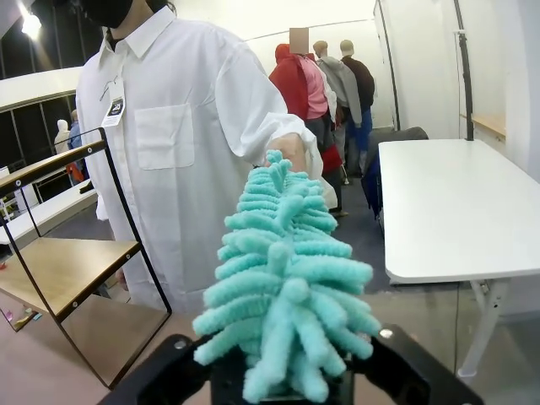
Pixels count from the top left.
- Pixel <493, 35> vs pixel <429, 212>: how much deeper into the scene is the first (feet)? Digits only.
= 4.4
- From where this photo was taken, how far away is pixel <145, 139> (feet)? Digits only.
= 1.9
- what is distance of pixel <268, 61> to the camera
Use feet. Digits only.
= 17.3
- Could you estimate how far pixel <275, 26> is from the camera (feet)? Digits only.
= 16.2
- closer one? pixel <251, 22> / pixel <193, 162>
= pixel <193, 162>
